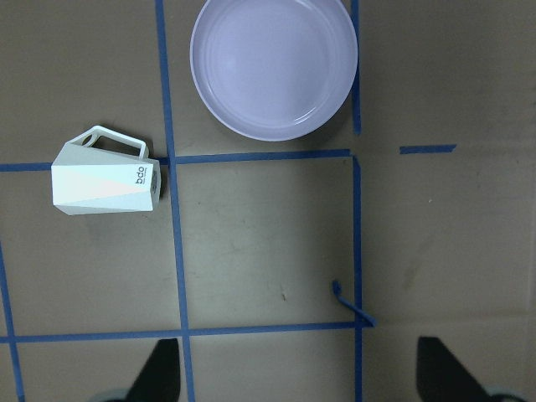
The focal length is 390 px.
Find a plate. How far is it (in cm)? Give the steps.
Location: (274, 62)
Opposite edges: (192, 70), (355, 70)
Span in pixels = 355 - 192 = 163 px
Physical span ~ 19.6 cm
Depth = focal length * physical span / span in pixels = 390 * 19.6 / 163 = 46.9 cm
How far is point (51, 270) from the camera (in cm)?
52.1
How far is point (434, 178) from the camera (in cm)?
51.1
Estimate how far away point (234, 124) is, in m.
0.478
